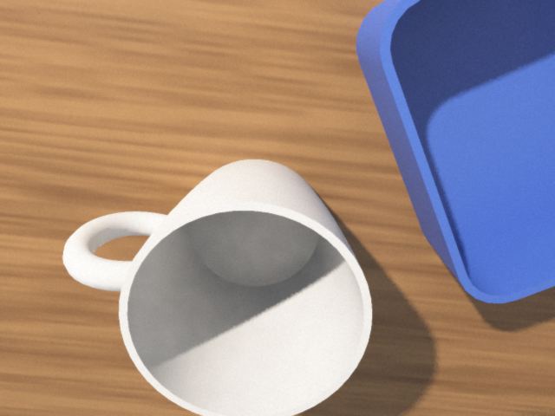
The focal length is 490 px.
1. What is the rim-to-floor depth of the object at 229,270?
3.0 inches
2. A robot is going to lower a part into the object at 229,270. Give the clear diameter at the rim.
2.8 inches
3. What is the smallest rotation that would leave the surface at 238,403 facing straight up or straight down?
88°
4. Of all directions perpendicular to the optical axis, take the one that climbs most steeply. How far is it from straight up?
71°
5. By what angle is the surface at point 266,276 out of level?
0°
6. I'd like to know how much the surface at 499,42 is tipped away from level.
0°
